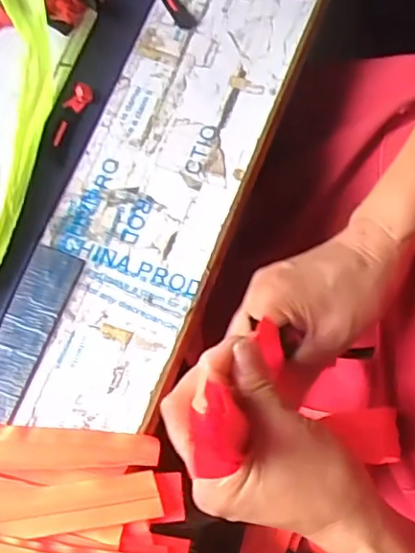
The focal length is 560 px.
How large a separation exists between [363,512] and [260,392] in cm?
7.8

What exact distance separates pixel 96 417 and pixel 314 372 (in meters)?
0.163

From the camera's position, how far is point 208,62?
0.481 metres

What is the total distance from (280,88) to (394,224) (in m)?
0.186

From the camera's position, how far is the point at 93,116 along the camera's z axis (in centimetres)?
48.4

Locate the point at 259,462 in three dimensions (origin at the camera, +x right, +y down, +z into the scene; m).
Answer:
(0.024, 0.088, 0.252)

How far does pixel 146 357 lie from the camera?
1.340ft

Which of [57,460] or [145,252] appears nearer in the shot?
[57,460]

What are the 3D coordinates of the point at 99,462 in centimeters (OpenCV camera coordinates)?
(-7.2, 12.7, 37.7)

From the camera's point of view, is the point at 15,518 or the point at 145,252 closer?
the point at 15,518

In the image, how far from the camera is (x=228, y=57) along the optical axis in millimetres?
480

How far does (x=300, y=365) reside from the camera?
1.094ft

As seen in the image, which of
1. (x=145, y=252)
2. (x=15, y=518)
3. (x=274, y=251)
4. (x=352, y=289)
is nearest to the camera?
(x=352, y=289)

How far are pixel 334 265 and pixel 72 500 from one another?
231mm

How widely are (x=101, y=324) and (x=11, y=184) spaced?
126 mm

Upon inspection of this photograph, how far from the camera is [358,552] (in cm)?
25.1

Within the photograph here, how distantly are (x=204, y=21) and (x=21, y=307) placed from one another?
271 millimetres

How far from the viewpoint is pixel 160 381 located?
15.85 inches

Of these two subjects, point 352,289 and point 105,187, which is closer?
point 352,289

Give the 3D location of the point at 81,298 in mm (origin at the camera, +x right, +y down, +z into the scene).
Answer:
(-90, 20, 431)

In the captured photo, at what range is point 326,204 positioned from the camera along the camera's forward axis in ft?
1.673

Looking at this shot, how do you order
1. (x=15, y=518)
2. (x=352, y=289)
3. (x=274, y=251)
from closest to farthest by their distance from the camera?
1. (x=352, y=289)
2. (x=15, y=518)
3. (x=274, y=251)

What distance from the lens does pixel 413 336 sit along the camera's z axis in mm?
340
